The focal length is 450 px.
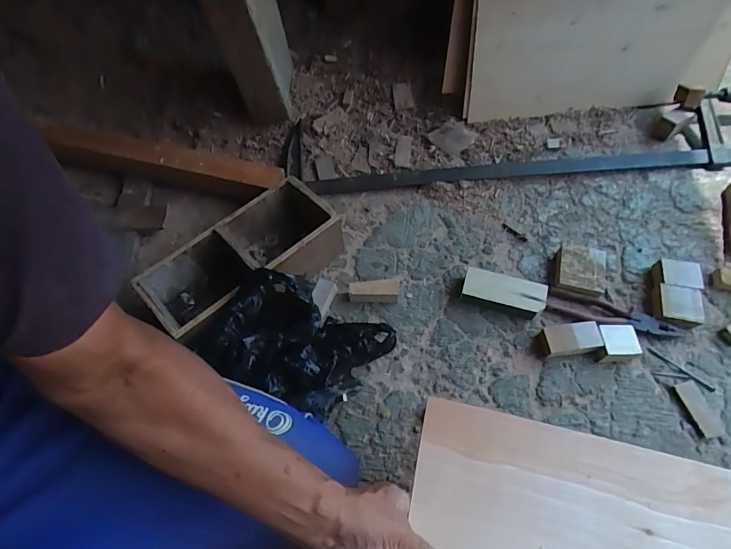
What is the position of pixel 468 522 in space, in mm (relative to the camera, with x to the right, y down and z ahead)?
(106, 254, 457)

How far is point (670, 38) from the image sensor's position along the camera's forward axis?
0.839 meters

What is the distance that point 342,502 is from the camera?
1.295 ft

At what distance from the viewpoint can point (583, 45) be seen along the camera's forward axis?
862 mm

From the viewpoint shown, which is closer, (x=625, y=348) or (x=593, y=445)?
(x=593, y=445)

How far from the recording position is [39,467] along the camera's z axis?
0.369 m

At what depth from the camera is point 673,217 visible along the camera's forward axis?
789 mm

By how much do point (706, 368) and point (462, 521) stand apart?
46.9cm

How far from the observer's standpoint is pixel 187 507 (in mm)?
437

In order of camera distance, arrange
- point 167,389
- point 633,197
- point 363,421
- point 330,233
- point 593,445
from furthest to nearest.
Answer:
point 633,197, point 330,233, point 363,421, point 593,445, point 167,389

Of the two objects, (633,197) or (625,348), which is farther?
(633,197)

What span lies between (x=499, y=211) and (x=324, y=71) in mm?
472

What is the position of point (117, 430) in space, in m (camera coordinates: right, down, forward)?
(-0.191, 0.120, 0.344)

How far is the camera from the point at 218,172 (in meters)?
0.825

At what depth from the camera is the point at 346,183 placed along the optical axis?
0.853 meters

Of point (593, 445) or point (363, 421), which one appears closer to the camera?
point (593, 445)

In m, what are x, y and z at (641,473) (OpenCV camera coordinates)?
(0.298, 0.215, 0.482)

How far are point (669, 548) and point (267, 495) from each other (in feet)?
1.339

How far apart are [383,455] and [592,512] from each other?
26.3 centimetres

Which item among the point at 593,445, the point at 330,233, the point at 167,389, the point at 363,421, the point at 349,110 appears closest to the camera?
the point at 167,389

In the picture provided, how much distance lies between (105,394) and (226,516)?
19.5cm

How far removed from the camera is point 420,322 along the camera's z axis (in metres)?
0.722

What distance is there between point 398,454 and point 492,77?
724 mm
